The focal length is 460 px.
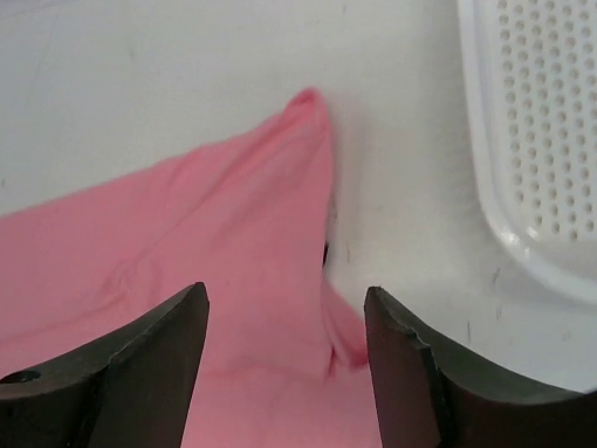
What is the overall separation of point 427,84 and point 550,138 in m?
0.096

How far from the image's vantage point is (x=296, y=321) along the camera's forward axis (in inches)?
13.37

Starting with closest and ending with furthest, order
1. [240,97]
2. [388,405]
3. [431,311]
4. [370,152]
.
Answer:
1. [388,405]
2. [431,311]
3. [370,152]
4. [240,97]

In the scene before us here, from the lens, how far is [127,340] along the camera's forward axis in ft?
0.319

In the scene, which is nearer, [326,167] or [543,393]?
[543,393]

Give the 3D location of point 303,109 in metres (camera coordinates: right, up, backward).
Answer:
(0.004, 0.087, -0.354)

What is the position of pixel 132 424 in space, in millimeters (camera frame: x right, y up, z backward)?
(-32, -39, -87)

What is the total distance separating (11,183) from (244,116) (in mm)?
235

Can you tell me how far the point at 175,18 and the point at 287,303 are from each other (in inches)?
10.62

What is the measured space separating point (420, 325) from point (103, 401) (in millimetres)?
72

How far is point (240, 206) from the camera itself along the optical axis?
0.371m

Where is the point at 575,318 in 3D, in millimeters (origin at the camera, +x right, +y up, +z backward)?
(188, -64, -302)

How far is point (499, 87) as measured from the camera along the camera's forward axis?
332 mm

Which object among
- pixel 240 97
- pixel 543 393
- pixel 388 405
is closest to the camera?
pixel 543 393

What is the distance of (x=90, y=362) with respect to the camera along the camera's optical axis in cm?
8.5

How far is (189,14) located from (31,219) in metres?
0.233

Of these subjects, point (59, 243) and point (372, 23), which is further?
point (59, 243)

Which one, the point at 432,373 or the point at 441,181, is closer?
the point at 432,373

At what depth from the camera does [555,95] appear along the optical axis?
12.66 inches

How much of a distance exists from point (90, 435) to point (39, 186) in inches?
16.30

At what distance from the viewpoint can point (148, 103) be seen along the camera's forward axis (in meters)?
0.406

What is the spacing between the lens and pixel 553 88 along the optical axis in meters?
0.323

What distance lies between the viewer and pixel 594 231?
1.005 ft
